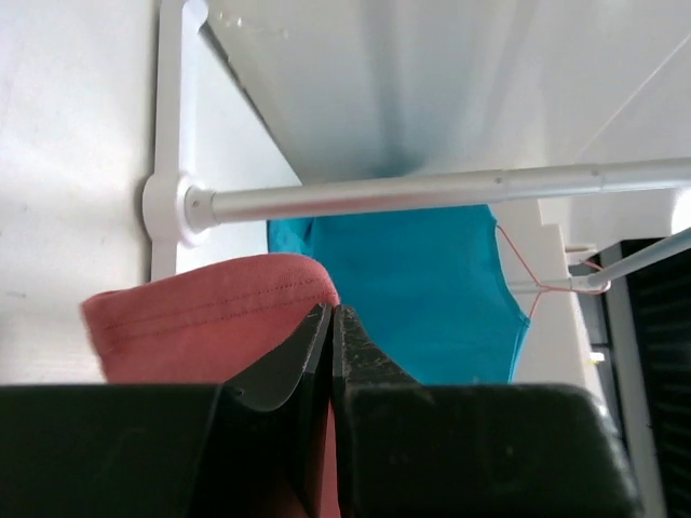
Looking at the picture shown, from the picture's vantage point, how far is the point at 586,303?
379.7cm

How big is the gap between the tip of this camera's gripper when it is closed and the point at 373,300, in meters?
0.608

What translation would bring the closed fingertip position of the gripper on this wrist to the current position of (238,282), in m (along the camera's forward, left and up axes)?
(0.016, 0.038, 0.010)

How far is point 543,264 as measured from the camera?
2.974 ft

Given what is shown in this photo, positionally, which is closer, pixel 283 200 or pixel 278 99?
pixel 283 200

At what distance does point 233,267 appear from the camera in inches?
6.54

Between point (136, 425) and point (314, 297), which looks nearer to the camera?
point (136, 425)

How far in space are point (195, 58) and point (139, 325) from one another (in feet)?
0.885

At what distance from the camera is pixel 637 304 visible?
141.38 inches

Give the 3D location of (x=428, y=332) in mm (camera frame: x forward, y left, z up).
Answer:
(698, -131, -112)

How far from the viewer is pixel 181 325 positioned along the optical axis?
0.169 meters

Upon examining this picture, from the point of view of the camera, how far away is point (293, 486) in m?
0.068

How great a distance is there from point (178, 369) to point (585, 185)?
272 mm

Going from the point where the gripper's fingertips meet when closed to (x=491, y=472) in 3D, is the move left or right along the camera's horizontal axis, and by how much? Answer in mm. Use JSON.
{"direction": "right", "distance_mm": 16}

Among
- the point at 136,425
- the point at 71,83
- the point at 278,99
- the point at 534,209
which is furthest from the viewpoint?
the point at 534,209

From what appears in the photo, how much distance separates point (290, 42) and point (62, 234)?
36.0 cm

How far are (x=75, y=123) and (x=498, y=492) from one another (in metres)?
0.292

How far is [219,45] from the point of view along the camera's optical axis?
0.473 m

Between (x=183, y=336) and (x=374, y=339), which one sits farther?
(x=374, y=339)

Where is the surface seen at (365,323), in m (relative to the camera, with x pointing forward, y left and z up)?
(0.739, -0.029, -0.101)

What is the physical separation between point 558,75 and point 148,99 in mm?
536

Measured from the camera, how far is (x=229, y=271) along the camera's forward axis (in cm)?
16.6

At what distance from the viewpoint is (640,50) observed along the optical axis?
1.791 ft

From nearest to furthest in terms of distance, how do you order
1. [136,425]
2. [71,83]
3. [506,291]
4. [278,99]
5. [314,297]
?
[136,425] < [314,297] < [71,83] < [278,99] < [506,291]

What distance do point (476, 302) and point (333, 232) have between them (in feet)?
0.959

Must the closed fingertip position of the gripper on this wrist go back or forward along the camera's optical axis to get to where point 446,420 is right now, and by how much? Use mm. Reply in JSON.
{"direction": "back", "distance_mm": 117}

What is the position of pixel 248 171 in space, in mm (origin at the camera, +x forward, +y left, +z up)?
(513, 121, 114)
